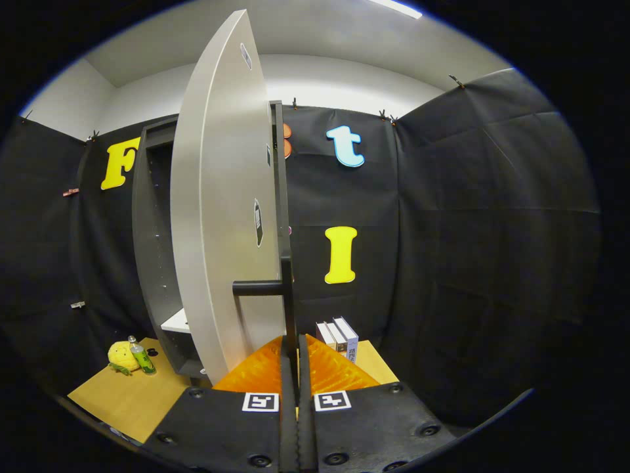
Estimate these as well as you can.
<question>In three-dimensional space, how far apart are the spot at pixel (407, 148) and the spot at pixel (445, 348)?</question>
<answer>1145 millimeters</answer>
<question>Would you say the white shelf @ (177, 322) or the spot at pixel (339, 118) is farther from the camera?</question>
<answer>the spot at pixel (339, 118)</answer>
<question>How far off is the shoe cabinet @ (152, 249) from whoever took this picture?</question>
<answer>445 millimeters</answer>
